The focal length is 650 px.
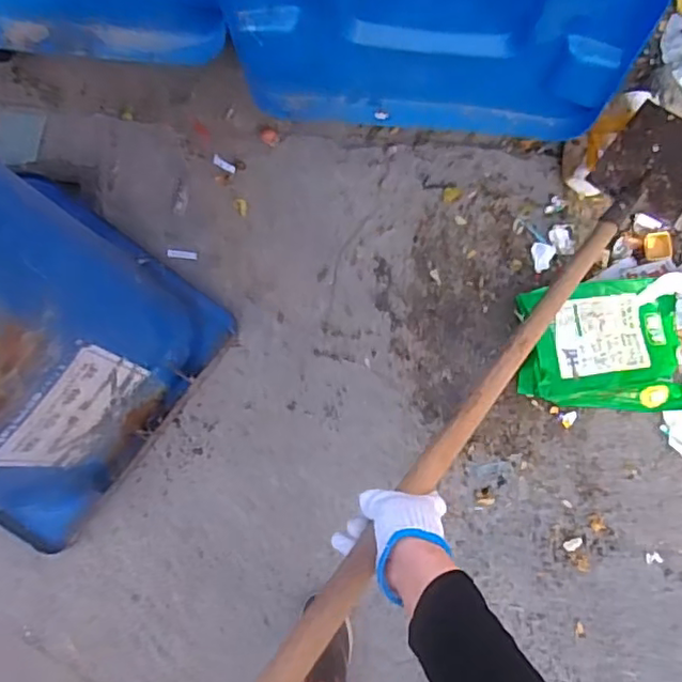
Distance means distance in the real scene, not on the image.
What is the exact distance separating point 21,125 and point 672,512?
1643 mm

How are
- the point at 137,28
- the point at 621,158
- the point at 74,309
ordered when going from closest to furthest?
the point at 74,309
the point at 137,28
the point at 621,158

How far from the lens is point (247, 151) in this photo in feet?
4.972

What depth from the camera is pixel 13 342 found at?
81.9cm

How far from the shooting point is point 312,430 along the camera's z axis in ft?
4.559

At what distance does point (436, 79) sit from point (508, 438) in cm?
74.0

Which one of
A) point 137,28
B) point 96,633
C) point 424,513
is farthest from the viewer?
point 96,633

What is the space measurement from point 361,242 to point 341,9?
1.849 feet

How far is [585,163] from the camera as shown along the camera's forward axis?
4.563 ft

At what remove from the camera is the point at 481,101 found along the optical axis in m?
1.110

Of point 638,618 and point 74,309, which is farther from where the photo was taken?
point 638,618

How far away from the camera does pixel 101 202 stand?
58.41 inches

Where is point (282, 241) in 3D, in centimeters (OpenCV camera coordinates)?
(-11.7, -21.3, 145.1)

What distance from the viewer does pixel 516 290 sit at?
1.434 m

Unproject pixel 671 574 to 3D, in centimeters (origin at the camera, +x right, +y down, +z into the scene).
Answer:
(72.6, 51.4, 130.3)

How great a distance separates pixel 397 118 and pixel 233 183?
0.482 meters

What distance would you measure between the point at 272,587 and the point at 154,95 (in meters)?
1.094

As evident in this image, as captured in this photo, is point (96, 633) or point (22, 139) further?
point (22, 139)

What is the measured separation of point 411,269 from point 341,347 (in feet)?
0.773

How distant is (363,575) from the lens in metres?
0.602

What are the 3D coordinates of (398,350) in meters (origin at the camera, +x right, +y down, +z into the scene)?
(0.131, 0.022, 1.420)

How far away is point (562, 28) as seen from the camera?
91.7 centimetres
